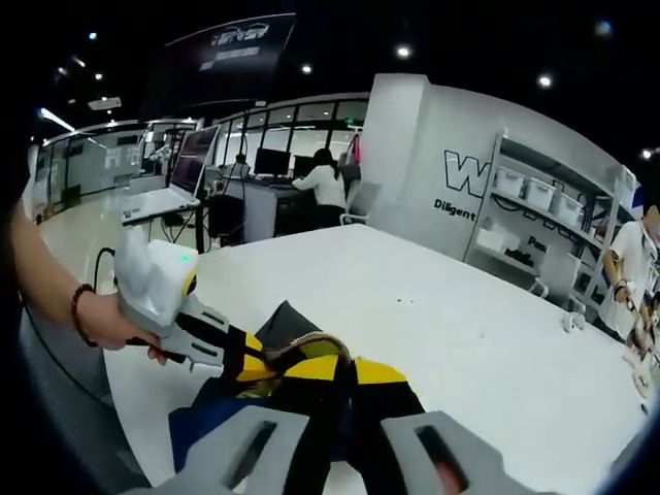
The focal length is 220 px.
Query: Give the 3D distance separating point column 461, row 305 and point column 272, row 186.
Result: roughly 2.08m
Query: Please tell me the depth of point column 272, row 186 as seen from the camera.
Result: About 2.10m from the camera.
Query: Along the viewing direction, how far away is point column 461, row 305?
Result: Point column 461, row 305 sits about 0.54m away.
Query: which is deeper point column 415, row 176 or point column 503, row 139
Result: That would be point column 415, row 176.
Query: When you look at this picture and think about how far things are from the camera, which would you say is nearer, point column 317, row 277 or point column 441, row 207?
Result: Point column 317, row 277 is nearer the lens.
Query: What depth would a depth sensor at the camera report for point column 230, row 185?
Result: Maybe 2.40m.
